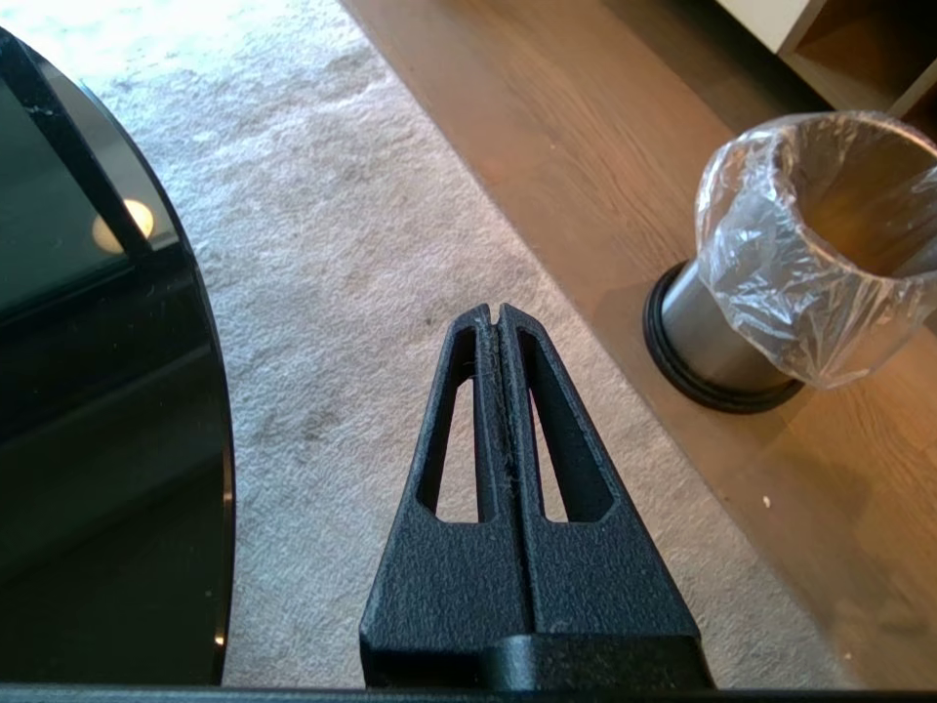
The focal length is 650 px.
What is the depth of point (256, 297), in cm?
84.7
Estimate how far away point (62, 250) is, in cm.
35.4
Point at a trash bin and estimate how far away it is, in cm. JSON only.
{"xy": [830, 253], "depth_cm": 54.7}
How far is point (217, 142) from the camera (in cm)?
95.3
